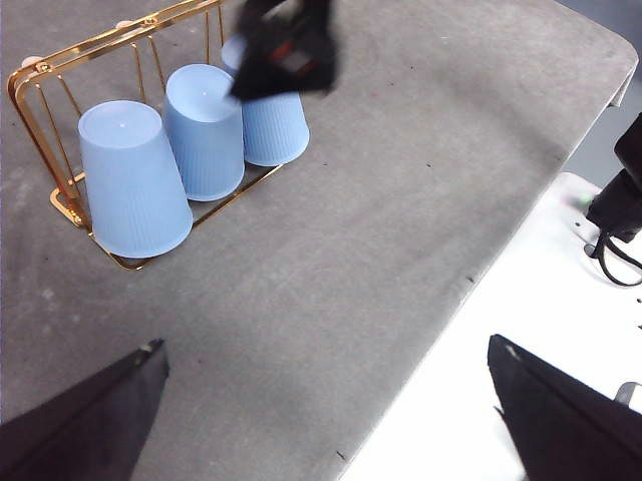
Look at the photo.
1. remaining fingertip advance to the cups seen at 206,126? Give it in centimeters. Round it. Number only.
27
2. How far apart sideways are the gripper tips and the cups seen at 206,126, and in what direction? Give it in centimeters. Round it.
left: 10
3. wrist camera: gripper needs up or down to point at the cups seen at 206,126?
up
